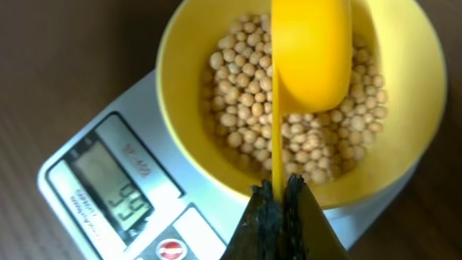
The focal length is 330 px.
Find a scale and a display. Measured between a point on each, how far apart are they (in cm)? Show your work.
Scale: pixel (149, 218), depth ≈ 17.4 cm
Display: pixel (125, 202), depth ≈ 17.8 cm
Gap in the image plane ≈ 1.6 cm
Depth gap = 17.8 − 17.4 = 0.4 cm
Distance = √(gap in the image plane² + depth gap²) = √(1.6² + 0.4²) = 1.6 cm
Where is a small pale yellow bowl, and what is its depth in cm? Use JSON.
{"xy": [390, 21], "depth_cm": 15.1}
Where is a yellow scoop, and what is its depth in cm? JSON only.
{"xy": [310, 2], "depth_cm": 12.0}
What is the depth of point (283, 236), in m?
0.072
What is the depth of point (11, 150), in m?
0.208
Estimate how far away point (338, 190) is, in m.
0.142
